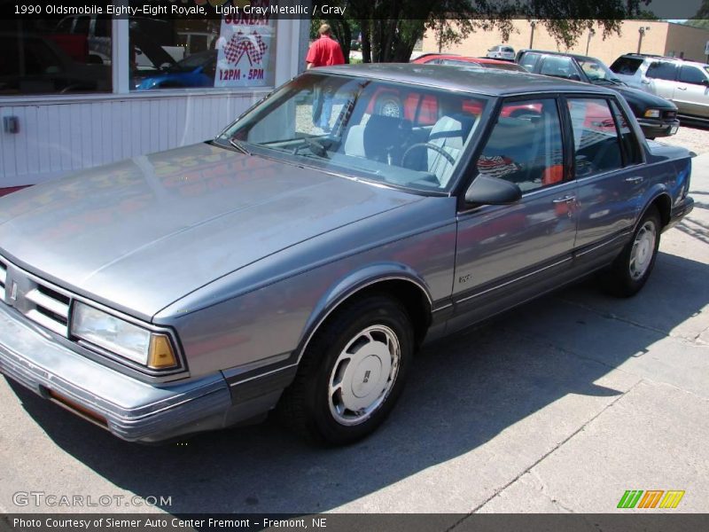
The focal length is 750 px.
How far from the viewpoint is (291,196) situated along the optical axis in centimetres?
362

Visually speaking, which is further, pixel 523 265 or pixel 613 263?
pixel 613 263

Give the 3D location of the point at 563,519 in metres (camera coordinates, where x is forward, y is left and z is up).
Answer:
(3.17, -0.88, -1.07)

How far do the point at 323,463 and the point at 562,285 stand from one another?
7.56 ft

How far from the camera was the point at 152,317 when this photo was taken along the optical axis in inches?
107

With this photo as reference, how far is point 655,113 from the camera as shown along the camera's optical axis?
14.7 m

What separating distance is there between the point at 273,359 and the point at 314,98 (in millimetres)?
2108

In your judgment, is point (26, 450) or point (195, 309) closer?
point (195, 309)

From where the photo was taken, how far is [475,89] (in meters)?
4.20

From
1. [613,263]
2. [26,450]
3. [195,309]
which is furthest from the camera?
[613,263]

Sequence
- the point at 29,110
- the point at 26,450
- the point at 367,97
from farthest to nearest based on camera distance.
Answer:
the point at 29,110 > the point at 367,97 > the point at 26,450

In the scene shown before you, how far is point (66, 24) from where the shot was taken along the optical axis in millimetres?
7051

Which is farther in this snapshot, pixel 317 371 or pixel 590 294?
pixel 590 294

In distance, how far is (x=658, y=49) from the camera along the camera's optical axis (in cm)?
4619

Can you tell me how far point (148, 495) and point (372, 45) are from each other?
16.0 m

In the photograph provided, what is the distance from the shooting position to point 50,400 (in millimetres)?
2918

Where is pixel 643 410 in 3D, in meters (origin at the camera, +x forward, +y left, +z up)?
(4.14, -1.60, -0.80)

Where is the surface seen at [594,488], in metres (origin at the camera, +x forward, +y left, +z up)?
(3.39, -1.08, -1.01)

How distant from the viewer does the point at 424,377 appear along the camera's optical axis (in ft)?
14.2

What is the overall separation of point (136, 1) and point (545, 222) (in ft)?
16.8

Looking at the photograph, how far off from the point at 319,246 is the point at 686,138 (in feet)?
52.5

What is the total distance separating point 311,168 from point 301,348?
1299mm

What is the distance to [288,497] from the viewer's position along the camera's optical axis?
3133mm
